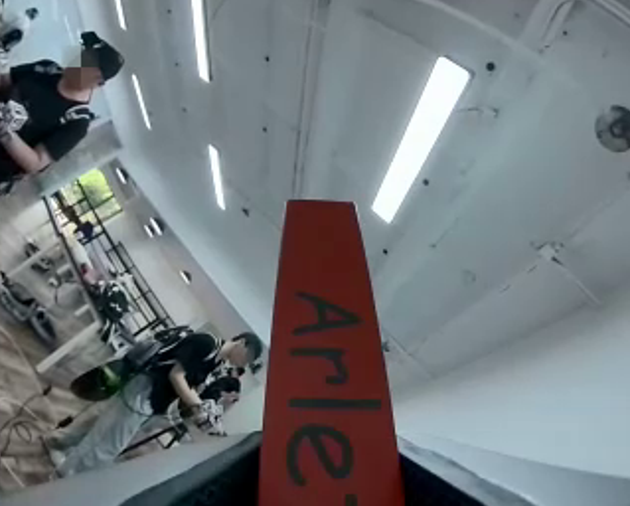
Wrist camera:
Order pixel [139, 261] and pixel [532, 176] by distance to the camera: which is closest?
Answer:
pixel [532, 176]
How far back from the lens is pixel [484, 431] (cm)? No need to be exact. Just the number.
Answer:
155
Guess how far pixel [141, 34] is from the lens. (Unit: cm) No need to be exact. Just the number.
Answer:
446
